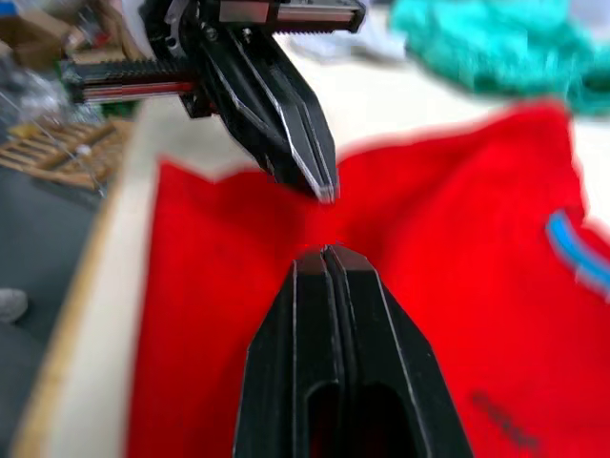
real distance the surface at x=564, y=103 to the surface at x=500, y=264 - 10.0 inches
farther from viewpoint the surface at x=500, y=264 vs the surface at x=564, y=103 - The surface at x=564, y=103
the surface at x=47, y=383 behind the surface at x=351, y=305 (depth) - 1.8 inches
distance from camera to the surface at x=154, y=230 - 6.0 inches
the surface at x=447, y=234 depth estimate - 6.0 inches
measured depth of the surface at x=223, y=215 - 6.1 inches
estimated 3D distance, the surface at x=447, y=234 to the surface at x=47, y=383 - 5.8 inches
